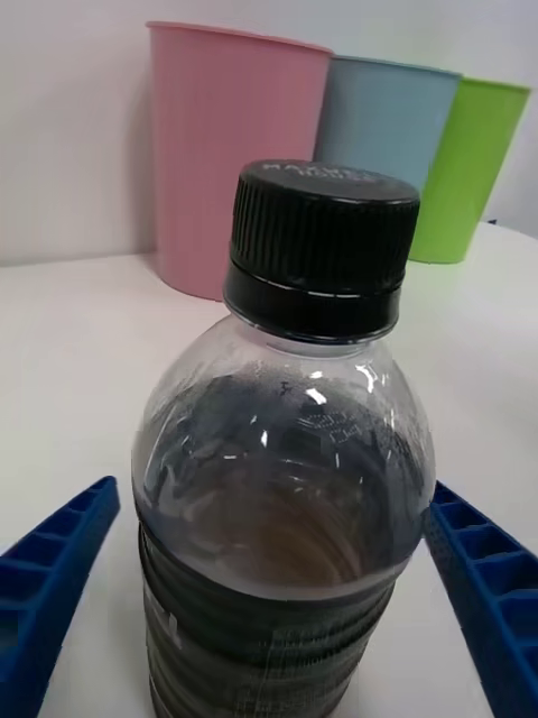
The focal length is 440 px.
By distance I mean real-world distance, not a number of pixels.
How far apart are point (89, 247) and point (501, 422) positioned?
0.447m

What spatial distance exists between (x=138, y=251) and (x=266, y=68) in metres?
0.261

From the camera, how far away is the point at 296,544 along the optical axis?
3.52 inches

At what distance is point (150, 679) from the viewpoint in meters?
0.151

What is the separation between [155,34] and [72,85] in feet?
0.353

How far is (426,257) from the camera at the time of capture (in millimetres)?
622

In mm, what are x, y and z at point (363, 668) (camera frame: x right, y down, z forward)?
(39, 124, 177)

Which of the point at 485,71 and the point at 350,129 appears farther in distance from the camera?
the point at 485,71

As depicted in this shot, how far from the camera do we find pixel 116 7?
398 millimetres

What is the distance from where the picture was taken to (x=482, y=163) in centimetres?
55.1

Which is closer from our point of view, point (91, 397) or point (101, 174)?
point (91, 397)

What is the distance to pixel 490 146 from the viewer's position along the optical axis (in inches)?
21.33

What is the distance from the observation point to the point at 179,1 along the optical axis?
0.421 meters

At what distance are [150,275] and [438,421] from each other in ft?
1.088

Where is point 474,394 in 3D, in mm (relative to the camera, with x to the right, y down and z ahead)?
(167, 27, 354)

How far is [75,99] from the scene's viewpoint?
16.44 inches

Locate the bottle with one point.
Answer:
(279,495)

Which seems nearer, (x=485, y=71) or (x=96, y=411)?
(x=96, y=411)
